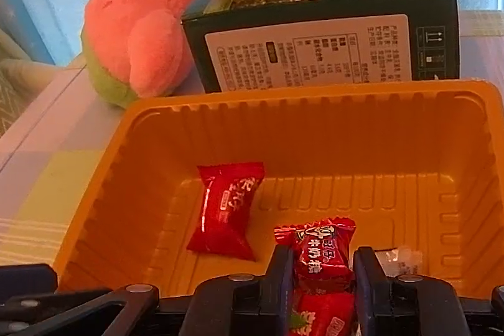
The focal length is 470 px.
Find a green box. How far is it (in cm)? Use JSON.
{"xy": [378, 15], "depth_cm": 31.3}
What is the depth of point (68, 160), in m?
0.429
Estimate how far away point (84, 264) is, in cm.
26.1
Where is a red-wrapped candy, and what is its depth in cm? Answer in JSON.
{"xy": [229, 186], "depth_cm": 30.7}
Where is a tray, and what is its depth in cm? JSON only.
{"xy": [415, 161], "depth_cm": 32.7}
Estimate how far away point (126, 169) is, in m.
0.317
